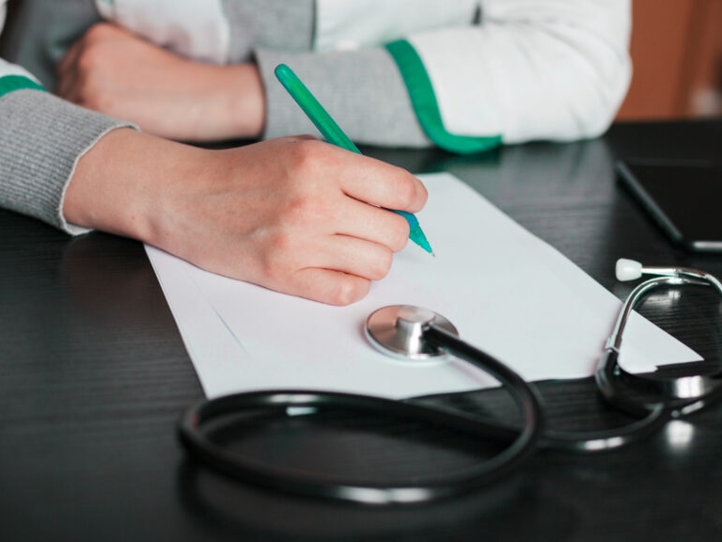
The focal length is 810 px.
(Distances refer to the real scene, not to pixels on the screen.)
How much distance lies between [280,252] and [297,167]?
0.05 meters

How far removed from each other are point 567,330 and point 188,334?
19 cm

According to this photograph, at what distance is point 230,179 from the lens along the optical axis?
1.56ft

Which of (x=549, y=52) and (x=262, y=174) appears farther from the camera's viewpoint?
(x=549, y=52)

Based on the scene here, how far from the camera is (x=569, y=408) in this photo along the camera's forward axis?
1.15 feet

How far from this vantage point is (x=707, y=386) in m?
0.35

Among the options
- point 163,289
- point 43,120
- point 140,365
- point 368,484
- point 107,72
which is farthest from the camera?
point 107,72

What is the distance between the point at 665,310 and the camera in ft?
1.49

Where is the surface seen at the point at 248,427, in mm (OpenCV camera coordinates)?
(-45, 62, 325)

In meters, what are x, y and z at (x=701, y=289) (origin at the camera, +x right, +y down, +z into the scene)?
(0.21, 0.01, 0.48)

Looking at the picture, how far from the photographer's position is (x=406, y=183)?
45cm

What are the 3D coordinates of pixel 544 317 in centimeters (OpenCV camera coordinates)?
(10, 3, 43)

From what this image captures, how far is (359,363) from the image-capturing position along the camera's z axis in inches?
14.8

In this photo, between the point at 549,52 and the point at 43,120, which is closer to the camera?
the point at 43,120

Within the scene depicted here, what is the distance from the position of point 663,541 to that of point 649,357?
0.46 ft

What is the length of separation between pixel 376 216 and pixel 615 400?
17cm

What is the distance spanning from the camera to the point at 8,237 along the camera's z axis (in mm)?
509

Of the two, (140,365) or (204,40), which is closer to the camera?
(140,365)

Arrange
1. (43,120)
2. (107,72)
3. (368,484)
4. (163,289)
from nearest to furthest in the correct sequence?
(368,484), (163,289), (43,120), (107,72)

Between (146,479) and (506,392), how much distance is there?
6.1 inches

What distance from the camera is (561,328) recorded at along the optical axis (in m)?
0.42

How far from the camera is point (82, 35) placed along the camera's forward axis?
79 centimetres

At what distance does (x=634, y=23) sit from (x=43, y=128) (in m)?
1.47
